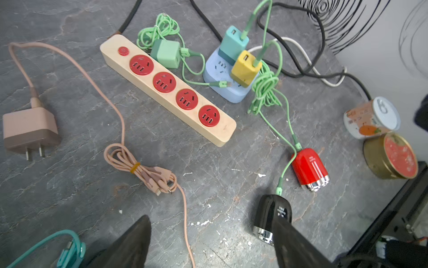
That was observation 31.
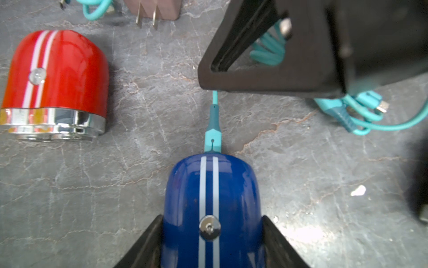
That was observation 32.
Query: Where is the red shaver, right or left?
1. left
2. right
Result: 1.
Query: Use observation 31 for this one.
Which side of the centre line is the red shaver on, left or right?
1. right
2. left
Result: 1.
